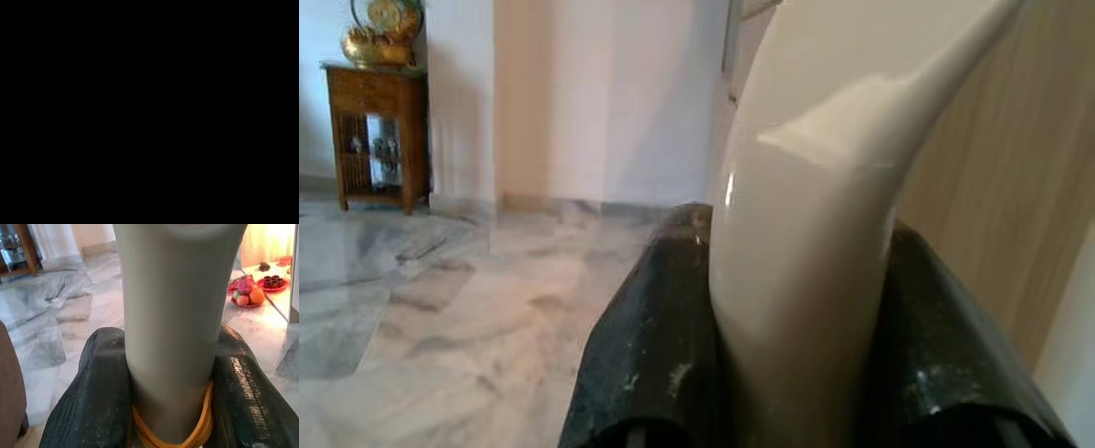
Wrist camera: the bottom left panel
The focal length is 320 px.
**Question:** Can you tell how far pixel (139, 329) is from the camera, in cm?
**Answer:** 6.4 cm from the camera.

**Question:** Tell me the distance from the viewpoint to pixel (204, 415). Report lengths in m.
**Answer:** Depth: 0.072 m.

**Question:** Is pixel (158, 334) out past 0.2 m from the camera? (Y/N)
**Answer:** N.

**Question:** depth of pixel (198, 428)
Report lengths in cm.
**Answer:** Maybe 7.2 cm.

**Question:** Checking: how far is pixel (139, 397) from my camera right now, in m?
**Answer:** It's 0.072 m away.

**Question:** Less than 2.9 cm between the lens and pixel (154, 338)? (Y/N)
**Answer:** N.

